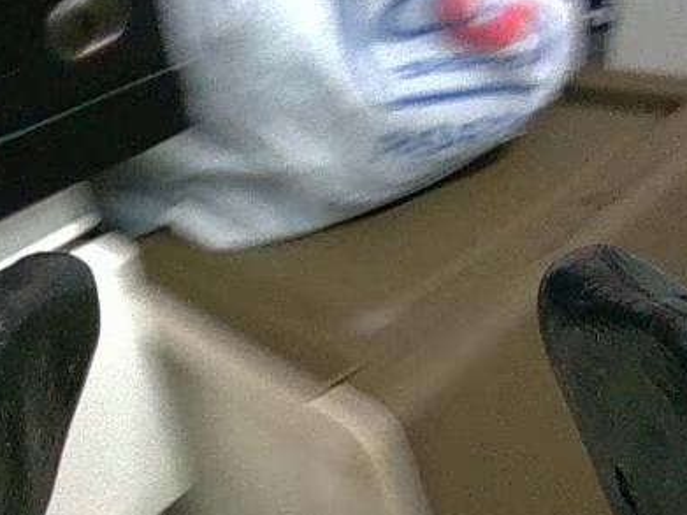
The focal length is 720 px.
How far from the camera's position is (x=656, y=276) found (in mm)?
89

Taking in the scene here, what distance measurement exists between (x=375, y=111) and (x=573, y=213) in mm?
109

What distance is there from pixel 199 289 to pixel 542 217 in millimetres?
173

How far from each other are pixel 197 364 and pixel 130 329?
0.035 meters

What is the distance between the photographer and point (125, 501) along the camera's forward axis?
349 mm

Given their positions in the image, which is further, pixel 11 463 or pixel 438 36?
pixel 438 36

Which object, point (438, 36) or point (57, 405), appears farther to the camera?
point (438, 36)

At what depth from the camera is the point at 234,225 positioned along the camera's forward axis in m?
0.378

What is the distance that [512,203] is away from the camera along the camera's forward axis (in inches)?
15.06

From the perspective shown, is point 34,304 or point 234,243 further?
point 234,243

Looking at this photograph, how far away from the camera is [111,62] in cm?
29.2

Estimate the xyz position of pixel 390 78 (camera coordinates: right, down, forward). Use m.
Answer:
(0.023, -0.089, 0.359)

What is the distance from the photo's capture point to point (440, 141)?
383 mm

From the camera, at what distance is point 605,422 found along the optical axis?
87 mm

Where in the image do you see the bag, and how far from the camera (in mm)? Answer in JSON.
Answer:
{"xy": [378, 20], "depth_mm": 359}

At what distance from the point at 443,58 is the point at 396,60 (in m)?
0.031

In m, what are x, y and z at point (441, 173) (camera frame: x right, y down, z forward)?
(0.053, -0.047, 0.400)

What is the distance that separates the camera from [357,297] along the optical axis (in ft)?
1.075
